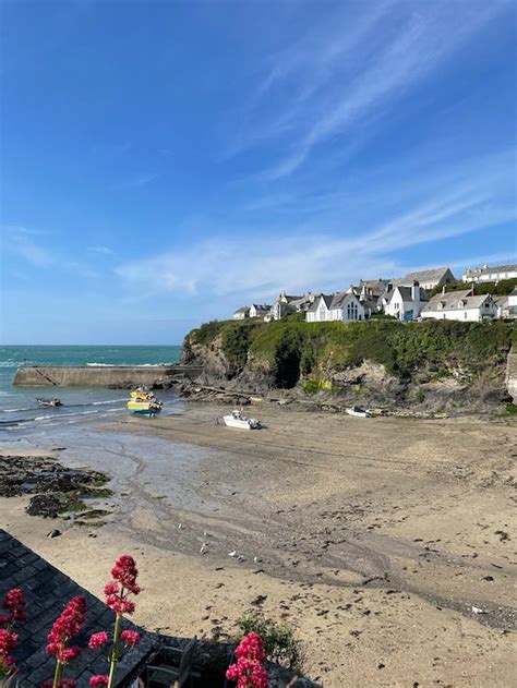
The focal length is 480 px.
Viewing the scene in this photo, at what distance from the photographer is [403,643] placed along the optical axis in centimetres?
984

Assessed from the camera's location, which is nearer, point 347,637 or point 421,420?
point 347,637

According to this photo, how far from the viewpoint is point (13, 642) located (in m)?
2.96

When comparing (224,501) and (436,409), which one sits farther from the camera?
(436,409)

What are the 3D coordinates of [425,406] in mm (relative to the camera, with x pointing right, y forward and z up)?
(15676, 44969, -5821)

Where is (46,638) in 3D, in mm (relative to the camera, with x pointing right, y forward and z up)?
(-2341, 5301, -3250)

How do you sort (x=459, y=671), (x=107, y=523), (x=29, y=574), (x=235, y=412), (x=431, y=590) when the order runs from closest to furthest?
(x=29, y=574)
(x=459, y=671)
(x=431, y=590)
(x=107, y=523)
(x=235, y=412)

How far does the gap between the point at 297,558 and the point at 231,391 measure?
46360 mm

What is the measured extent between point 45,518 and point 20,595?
1593cm

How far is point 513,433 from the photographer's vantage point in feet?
106

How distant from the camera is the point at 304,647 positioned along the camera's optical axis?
379 inches

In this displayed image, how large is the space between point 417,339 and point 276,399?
1637 centimetres

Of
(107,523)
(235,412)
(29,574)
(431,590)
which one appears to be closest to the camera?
(29,574)

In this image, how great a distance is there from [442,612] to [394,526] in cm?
553

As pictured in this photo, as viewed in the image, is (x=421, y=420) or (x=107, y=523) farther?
(x=421, y=420)

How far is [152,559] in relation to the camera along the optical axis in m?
14.1

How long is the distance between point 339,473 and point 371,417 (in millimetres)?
18868

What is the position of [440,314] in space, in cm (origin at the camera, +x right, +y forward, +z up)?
(2242, 5928, 364)

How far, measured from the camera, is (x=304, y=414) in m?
44.3

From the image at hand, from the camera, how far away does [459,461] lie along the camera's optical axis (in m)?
25.7

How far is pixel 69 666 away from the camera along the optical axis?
5008 mm

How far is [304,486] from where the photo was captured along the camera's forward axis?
21.8 m

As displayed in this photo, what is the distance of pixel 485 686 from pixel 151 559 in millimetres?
9090
